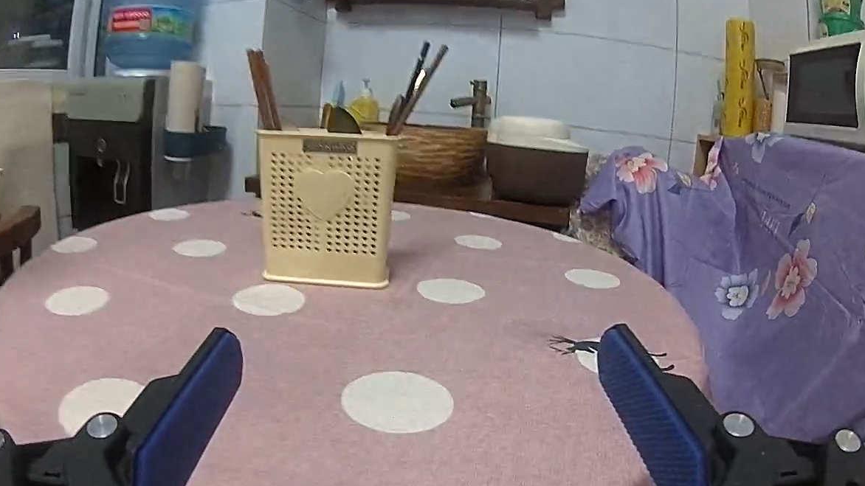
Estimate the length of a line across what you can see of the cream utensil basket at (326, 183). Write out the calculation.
Actual size ≈ 13.0 cm
Edge pixels: (263, 202), (390, 212)
Apparent size = √((390 - 263)² + (212 - 202)²) = 127 px
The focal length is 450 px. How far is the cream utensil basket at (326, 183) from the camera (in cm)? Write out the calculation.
Depth = focal length · actual size / apparent size = 450 · 13.0 / 127 = 46.1 cm
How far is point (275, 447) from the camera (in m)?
0.215
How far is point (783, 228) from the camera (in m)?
0.725
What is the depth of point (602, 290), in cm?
49.0
